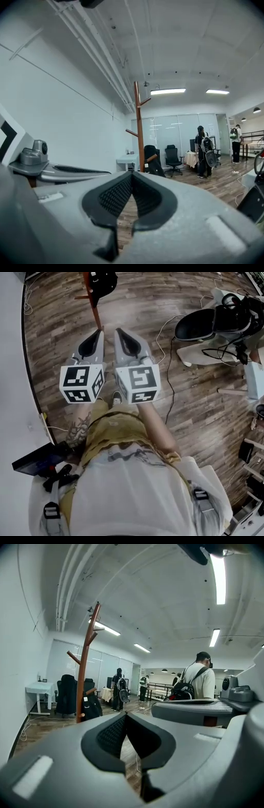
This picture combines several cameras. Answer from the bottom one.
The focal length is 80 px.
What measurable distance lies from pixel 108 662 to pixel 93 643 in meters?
1.13

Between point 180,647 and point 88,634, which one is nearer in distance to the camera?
point 88,634

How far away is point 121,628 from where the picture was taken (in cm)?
317.8

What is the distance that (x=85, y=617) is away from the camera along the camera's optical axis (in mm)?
1759

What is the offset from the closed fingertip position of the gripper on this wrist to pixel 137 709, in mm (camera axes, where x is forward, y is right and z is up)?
(2996, 233, -1340)

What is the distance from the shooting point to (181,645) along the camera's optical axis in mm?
3963

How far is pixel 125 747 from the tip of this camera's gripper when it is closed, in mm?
1610

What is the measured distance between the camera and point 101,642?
3257mm

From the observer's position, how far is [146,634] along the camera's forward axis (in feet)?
12.23

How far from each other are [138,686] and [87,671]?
3.44 metres

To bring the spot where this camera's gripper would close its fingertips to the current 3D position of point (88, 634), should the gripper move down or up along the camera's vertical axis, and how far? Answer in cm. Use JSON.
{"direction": "up", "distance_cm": 26.8}

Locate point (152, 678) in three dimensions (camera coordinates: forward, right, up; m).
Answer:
(5.621, 1.533, -0.209)

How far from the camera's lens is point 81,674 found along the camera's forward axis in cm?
33.8

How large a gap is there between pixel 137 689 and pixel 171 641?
3.74 m

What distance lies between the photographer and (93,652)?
3046mm

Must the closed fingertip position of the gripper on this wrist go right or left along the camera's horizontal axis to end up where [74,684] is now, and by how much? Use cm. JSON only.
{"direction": "left", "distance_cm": 142.7}

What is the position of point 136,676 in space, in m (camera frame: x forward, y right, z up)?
(5.391, 0.342, -0.054)

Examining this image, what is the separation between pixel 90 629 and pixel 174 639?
461.5 centimetres

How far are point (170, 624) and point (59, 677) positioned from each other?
4.78 meters

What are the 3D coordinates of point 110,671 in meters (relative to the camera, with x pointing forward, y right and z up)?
(3.777, -1.067, 0.220)

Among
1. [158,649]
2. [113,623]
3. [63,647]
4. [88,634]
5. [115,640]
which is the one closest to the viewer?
[88,634]

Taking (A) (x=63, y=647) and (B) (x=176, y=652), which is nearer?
(A) (x=63, y=647)

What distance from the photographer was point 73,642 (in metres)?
2.37

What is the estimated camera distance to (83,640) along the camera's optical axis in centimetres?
262.7

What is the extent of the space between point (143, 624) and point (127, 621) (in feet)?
2.37

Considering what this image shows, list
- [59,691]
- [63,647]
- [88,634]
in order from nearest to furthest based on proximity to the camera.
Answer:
1. [88,634]
2. [59,691]
3. [63,647]
